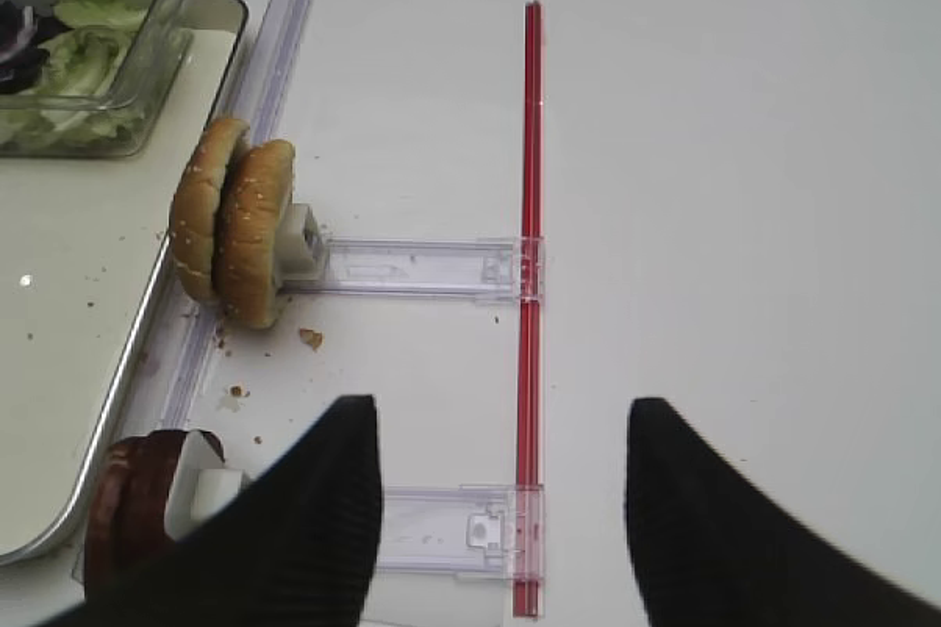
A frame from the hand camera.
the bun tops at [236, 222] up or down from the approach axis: Down.
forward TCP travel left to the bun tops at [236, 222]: 21.3cm.
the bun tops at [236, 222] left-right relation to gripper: Left.
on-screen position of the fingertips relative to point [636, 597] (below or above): Above.
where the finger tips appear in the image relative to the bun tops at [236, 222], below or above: Below.
